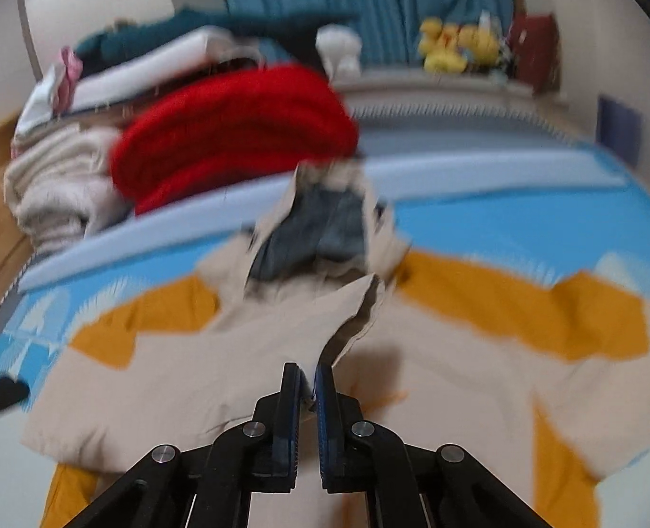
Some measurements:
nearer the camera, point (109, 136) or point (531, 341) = point (531, 341)
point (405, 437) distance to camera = 0.207m
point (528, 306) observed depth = 0.275m
